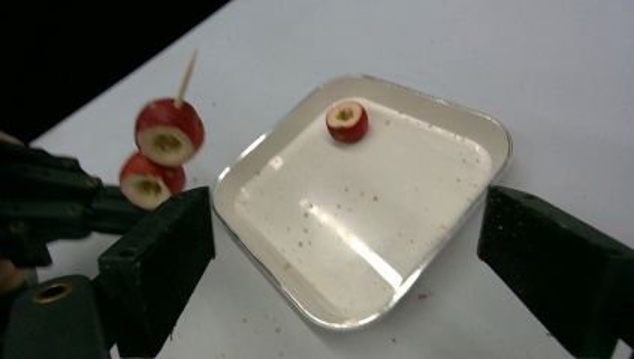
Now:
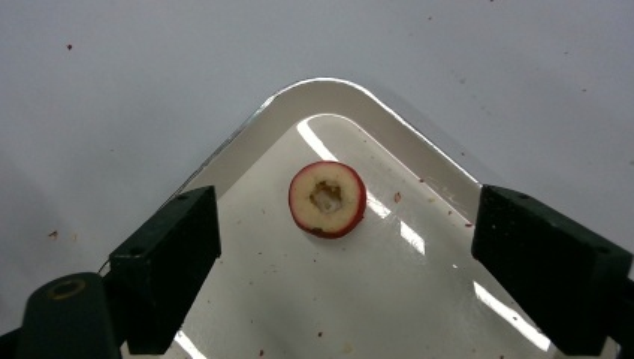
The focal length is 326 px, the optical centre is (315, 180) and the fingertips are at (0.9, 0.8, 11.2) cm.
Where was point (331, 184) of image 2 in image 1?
[347, 110]
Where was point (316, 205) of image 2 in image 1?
[339, 119]
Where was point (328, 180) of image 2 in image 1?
[346, 108]
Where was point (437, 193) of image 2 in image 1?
[410, 117]
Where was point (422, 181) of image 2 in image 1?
[401, 114]
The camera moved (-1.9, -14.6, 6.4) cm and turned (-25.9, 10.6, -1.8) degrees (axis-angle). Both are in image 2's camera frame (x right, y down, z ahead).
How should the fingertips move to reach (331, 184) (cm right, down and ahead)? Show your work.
In image 1: (347, 110)
Lens distortion: small
Without the rotation = (347, 110) rotated by (25.9, -10.6, 1.8) degrees = (291, -74)
Shift in y = -74 - 184 = -258 px
Pixels from centre = -74 - 180 = -254 px
Depth = (focal length × move down - pixels from centre × move ahead) / shift = (326 × (-14.6) - (-254) × 6.4) / (-258) = (-4759.6 - (-1625.6)) / (-258) = -3134 / (-258) = 12.1 cm
Right of the camera = (x - centre x) × depth / focal length = (331 - 315) × 12.1 / 326 = 0.6 cm
Down from the camera = (y - centre y) × depth / focal length = (184 - 180) × 12.1 / 326 = 0.1 cm
Offset = (right, down, depth) - fingertips = (0.6, 0.1, 12.1) - (0.9, 0.8, 11.2) = (-0.3, -0.7, 0.9) cm
Between the fingers? maybe
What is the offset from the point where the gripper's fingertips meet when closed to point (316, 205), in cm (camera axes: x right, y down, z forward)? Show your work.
In image 1: (339, 119)
Lens distortion: small
Without the rotation = (339, 119) rotated by (25.9, -10.6, 1.8) degrees = (281, -62)
Shift in y = -62 - 205 = -267 px
Pixels from centre = -62 - 180 = -242 px
Depth = (focal length × move down - pixels from centre × move ahead) / shift = (326 × (-14.6) - (-242) × 6.4) / (-267) = (-4759.6 - (-1548.8)) / (-267) = -3210.8 / (-267) = 12.0 cm
Right of the camera = (x - centre x) × depth / focal length = (316 - 315) × 12.0 / 326 = 0.0 cm
Down from the camera = (y - centre y) × depth / focal length = (205 - 180) × 12.0 / 326 = 0.9 cm
Offset = (right, down, depth) - fingertips = (0.0, 0.9, 12.0) - (0.9, 0.8, 11.2) = (-0.9, 0.1, 0.8) cm
Between the fingers? maybe
